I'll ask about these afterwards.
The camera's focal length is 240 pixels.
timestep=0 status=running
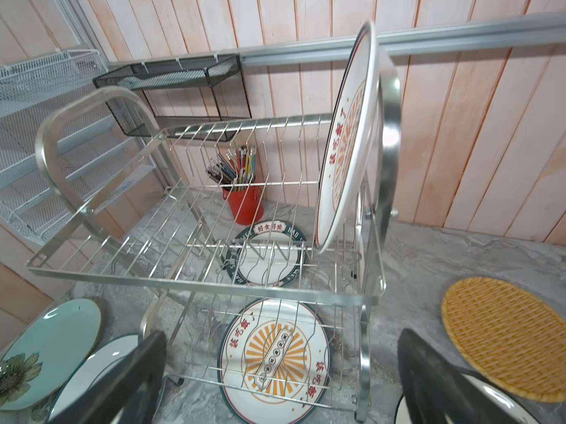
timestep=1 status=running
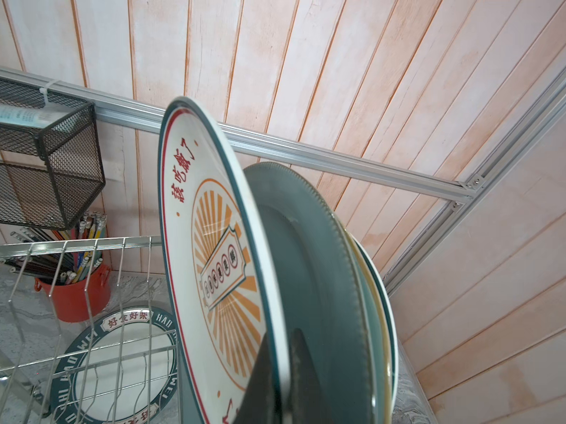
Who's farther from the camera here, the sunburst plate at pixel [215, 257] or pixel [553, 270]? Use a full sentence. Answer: From the camera's viewpoint, the farther of the sunburst plate at pixel [215, 257] and pixel [553, 270] is pixel [553, 270].
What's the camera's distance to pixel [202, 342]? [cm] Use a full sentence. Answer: The camera depth at pixel [202, 342] is 19 cm.
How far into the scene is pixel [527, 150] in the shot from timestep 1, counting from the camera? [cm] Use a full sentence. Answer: The camera sees pixel [527, 150] in the shot from timestep 1 at a depth of 47 cm.
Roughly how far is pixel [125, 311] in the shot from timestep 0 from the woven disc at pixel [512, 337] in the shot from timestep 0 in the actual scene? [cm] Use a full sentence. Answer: The distance of pixel [125, 311] in the shot from timestep 0 from the woven disc at pixel [512, 337] in the shot from timestep 0 is about 75 cm.
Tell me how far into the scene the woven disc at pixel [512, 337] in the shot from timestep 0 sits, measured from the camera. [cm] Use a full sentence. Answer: Relative to the camera, the woven disc at pixel [512, 337] in the shot from timestep 0 sits at a depth of 39 cm.
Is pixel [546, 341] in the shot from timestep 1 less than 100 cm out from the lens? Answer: Yes.
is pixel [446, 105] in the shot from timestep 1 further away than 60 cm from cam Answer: No.
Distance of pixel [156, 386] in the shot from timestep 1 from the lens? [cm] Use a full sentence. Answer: Along the camera's viewing axis, pixel [156, 386] in the shot from timestep 1 is 43 cm out.
